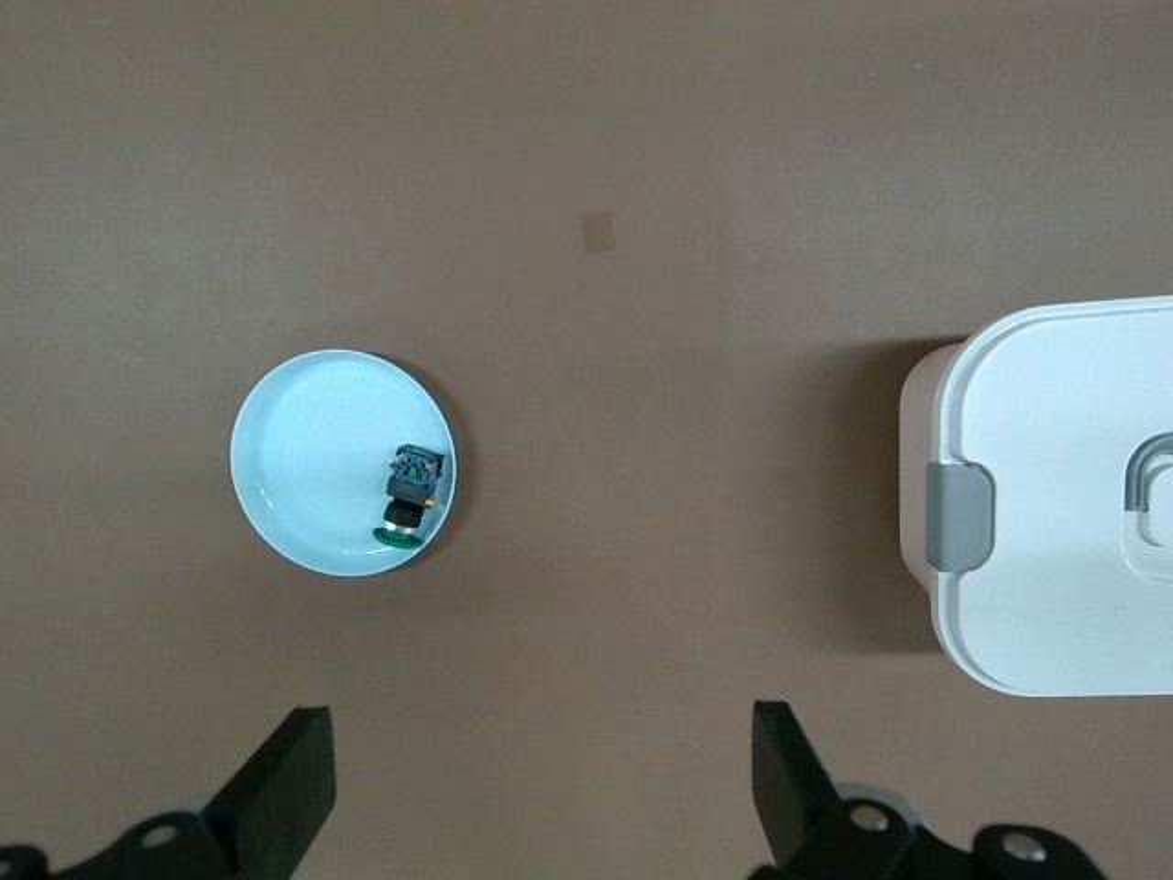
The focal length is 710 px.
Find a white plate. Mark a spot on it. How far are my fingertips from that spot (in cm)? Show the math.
Where the fingertips would meet: pixel (547, 716), depth: about 16.4 cm
White plate: pixel (319, 431), depth: about 57.6 cm
Ahead = object depth - fingertip depth = 57.6 - 16.4 = 41.2 cm
Right of the fingertips: about -21.1 cm
Down from the fingertips: about -7.5 cm
Straight-line distance = sqrt(ahead^2 + right^2 + down^2) = sqrt(41.2^2 + (-21.1)^2 + (-7.5)^2) = 46.9 cm
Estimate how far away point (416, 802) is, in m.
0.623
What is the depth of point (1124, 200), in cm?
52.1
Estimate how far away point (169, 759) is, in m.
0.629
